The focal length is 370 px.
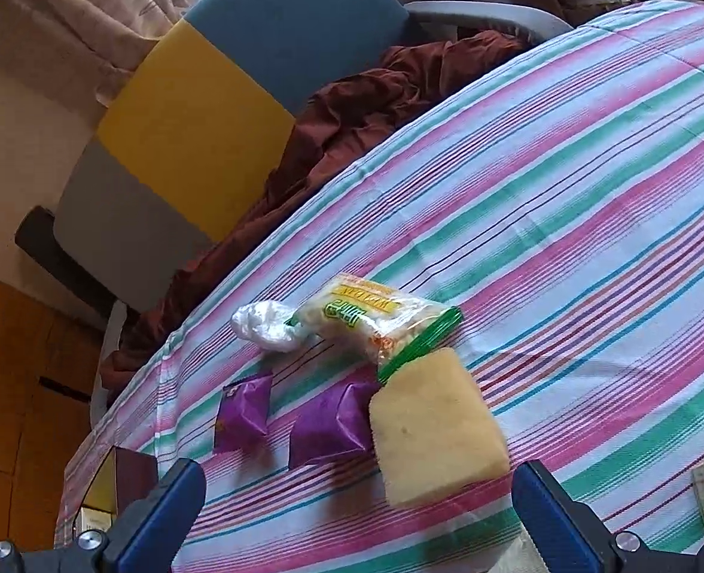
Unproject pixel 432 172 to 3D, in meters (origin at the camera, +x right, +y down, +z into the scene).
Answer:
(0.065, -0.096, 0.289)

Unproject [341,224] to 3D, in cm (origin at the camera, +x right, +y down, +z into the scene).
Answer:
(-1.0, -5.5, 32.7)

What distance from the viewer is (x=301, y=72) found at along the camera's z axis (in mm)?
729

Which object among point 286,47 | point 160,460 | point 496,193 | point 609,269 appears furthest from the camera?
point 286,47

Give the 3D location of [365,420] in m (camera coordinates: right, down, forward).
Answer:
(0.007, 0.068, 0.180)

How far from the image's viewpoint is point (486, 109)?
29.2 centimetres

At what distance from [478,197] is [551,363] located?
13.1 centimetres

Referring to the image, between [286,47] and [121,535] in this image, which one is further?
[286,47]

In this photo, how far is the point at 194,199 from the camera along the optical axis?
0.861 meters

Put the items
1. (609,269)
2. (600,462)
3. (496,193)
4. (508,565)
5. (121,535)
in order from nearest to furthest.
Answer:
(121,535) → (508,565) → (600,462) → (609,269) → (496,193)

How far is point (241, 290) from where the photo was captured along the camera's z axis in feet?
1.263

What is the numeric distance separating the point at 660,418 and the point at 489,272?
0.418 ft

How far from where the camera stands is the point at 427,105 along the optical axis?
47.8 centimetres

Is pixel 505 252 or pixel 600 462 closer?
pixel 600 462

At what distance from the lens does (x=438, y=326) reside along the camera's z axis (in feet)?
0.644

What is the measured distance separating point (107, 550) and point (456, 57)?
0.579m

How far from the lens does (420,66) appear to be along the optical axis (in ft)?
1.606

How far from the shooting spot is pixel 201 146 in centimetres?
79.2

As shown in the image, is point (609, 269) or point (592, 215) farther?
point (592, 215)

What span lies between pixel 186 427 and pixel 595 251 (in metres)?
0.373

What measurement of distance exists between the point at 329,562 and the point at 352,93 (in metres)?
0.546

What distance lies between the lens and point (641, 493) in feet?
0.322

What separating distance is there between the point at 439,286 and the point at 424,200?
0.277 ft
